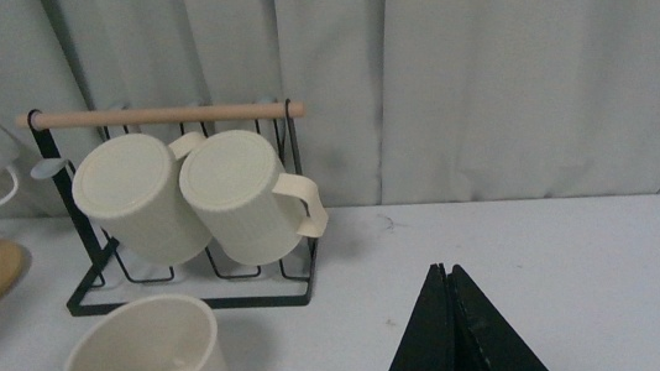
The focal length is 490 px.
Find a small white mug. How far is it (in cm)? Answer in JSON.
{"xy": [126, 188], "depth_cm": 35.8}
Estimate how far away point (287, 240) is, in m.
0.41
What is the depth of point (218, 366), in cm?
32.9
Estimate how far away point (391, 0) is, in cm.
42.3
